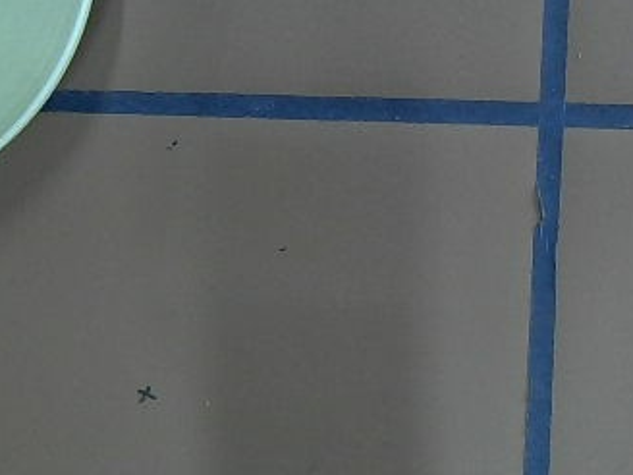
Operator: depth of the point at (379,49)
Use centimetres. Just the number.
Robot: 37
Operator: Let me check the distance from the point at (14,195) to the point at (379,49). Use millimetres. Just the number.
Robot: 170
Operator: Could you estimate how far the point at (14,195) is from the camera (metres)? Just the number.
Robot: 0.40
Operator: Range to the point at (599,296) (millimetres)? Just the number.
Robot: 355
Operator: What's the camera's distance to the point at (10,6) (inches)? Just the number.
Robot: 15
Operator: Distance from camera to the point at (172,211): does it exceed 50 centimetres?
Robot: no
